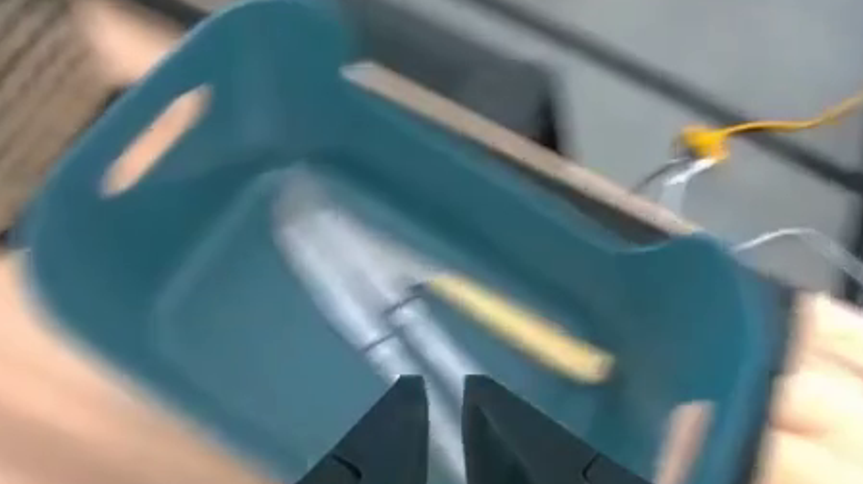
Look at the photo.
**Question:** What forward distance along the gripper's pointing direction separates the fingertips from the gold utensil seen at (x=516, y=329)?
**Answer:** 23.3 centimeters.

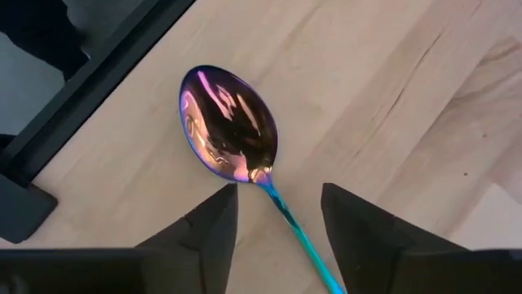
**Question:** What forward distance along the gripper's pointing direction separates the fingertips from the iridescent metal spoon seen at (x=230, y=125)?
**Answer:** 2.5 centimeters.

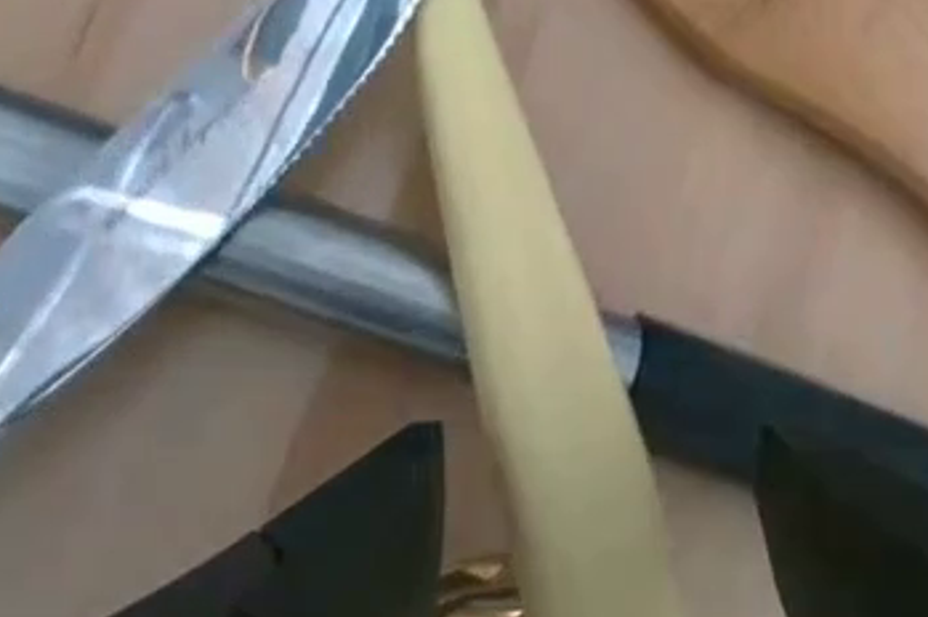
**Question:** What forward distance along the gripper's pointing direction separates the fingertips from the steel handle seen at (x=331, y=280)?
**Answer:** 1.5 centimeters.

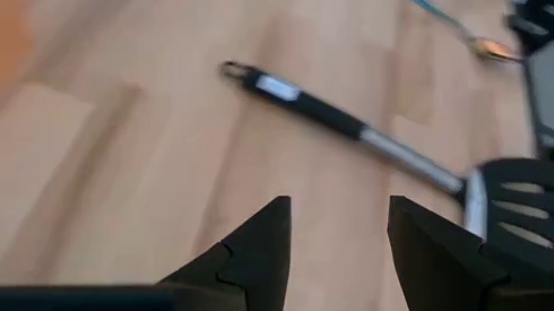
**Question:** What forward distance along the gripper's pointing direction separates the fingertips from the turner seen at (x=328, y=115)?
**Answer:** 20.0 centimeters.

